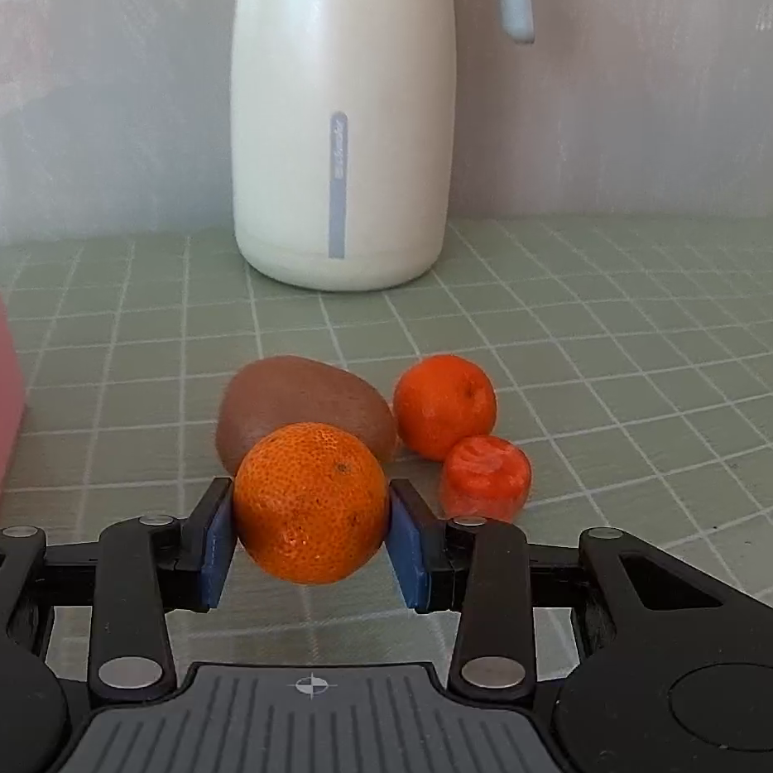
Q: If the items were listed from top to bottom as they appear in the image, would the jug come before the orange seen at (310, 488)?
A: yes
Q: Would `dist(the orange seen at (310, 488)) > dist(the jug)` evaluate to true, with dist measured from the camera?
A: no
